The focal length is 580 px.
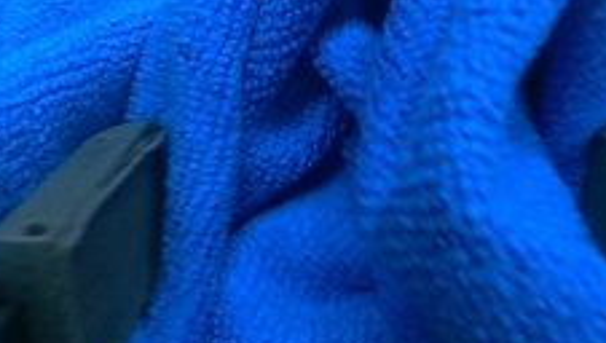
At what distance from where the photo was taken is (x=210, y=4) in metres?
0.09

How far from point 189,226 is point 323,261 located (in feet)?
0.07

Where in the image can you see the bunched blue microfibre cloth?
[387,111]

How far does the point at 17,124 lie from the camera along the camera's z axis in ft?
0.29

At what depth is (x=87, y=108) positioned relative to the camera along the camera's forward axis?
0.09 metres

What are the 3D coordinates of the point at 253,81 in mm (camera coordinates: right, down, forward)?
(-8, -14, 89)

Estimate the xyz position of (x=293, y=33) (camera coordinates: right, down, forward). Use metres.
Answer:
(-0.001, -0.021, 0.086)

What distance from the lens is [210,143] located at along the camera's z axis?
0.09 metres

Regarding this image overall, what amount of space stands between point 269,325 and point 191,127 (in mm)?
33

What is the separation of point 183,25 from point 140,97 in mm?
15

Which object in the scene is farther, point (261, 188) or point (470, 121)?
point (261, 188)

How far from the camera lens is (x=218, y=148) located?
0.09m

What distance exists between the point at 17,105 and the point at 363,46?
5.3cm

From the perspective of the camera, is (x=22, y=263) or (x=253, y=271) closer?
(x=22, y=263)

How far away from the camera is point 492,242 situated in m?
0.07

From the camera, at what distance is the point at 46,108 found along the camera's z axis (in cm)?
8.9

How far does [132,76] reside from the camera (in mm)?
96
